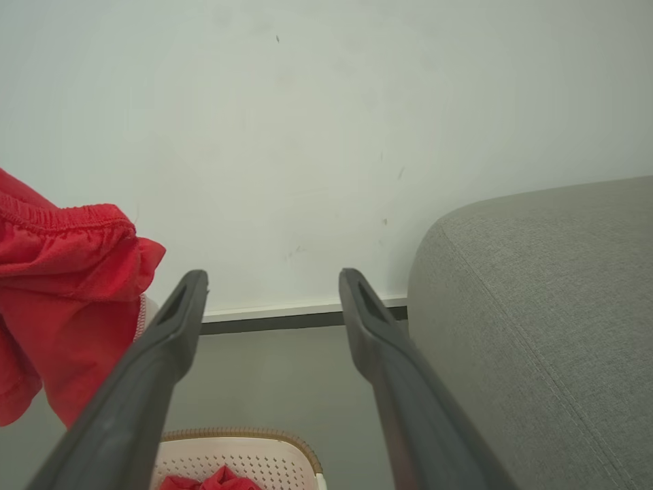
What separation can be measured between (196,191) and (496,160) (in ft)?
1.792

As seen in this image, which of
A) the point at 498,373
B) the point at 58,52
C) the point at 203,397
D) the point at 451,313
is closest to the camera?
the point at 498,373

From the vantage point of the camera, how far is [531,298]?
0.319 m

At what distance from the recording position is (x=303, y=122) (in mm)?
576

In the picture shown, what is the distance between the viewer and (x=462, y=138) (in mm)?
595

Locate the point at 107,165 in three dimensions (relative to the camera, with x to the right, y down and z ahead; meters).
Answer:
(-0.424, -0.157, 0.596)

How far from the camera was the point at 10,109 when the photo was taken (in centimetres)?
54.3

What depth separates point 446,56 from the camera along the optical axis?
540mm

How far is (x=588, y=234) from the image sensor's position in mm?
363

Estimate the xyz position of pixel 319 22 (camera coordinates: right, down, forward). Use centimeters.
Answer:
(-1.2, -33.4, 51.3)

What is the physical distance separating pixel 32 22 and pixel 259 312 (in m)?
0.674

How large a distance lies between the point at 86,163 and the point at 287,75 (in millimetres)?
422

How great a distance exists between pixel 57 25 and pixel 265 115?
1.212 feet

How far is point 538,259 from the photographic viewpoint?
13.86 inches

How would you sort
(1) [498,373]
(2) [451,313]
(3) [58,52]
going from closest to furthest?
(1) [498,373] → (2) [451,313] → (3) [58,52]

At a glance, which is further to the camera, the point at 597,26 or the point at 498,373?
the point at 597,26

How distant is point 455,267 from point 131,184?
1.947ft

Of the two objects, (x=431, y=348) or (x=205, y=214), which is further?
(x=205, y=214)

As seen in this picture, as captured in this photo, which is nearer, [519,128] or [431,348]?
[431,348]

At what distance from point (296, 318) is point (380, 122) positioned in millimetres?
454

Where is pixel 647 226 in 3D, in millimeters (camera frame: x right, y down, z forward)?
(320, -19, 352)

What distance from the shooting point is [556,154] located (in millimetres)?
610

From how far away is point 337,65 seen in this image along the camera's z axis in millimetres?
540
